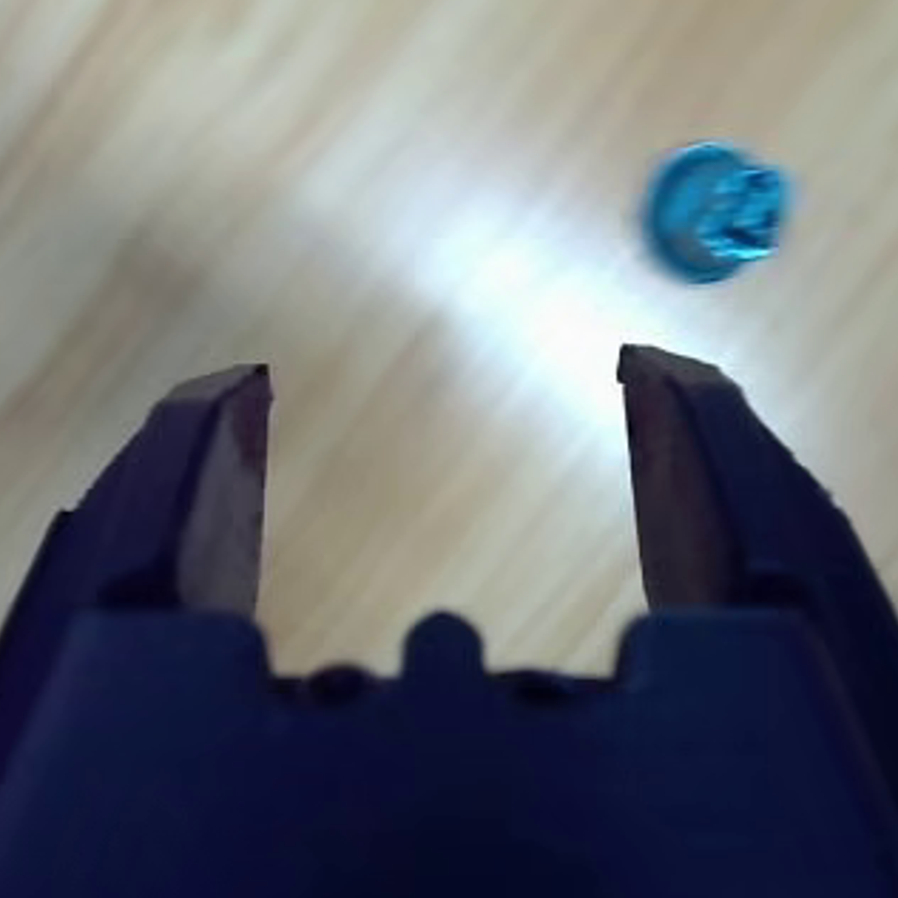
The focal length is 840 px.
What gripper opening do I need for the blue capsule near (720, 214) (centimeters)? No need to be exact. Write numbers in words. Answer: Three centimetres.
